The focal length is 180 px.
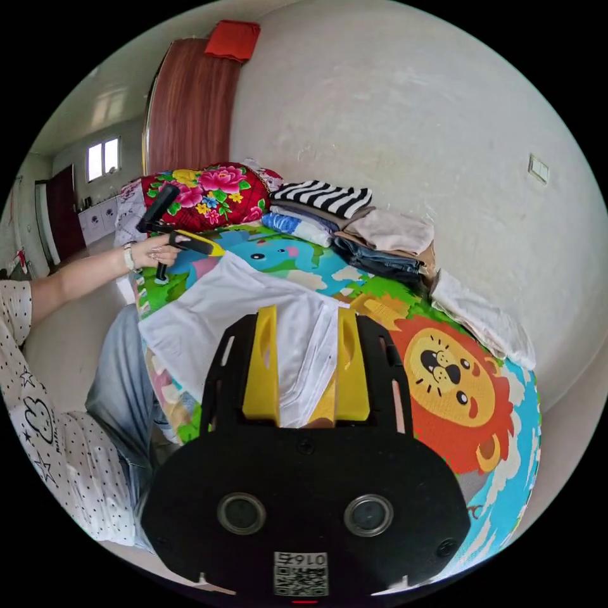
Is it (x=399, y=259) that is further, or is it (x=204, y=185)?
(x=204, y=185)

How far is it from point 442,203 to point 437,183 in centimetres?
12.1

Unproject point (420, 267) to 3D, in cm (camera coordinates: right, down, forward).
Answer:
(47.8, -18.0, 64.2)

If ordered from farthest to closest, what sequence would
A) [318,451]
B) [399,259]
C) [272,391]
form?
1. [399,259]
2. [272,391]
3. [318,451]

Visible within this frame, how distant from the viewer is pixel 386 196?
939 millimetres

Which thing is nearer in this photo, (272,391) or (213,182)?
(272,391)

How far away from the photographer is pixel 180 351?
0.352 m

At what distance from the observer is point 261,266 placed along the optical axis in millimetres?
700

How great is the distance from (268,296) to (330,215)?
24.03 inches

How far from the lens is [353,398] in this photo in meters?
0.064

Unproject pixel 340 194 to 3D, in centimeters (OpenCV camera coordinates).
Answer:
(20.6, -70.1, 92.6)

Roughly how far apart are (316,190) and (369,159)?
1.466ft

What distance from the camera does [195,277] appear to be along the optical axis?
600mm

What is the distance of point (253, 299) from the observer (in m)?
0.491

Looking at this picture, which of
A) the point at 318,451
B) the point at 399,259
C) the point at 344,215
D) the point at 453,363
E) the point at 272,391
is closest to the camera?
the point at 318,451

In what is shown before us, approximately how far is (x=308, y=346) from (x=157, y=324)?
0.413 m

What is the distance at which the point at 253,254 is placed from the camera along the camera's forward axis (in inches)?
30.39

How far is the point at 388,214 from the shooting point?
89.0 centimetres

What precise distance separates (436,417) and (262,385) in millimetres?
438

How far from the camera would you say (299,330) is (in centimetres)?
42.2

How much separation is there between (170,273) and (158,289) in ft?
0.345

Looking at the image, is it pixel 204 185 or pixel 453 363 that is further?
pixel 204 185

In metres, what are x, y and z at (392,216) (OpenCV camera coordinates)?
(0.495, -0.541, 0.868)
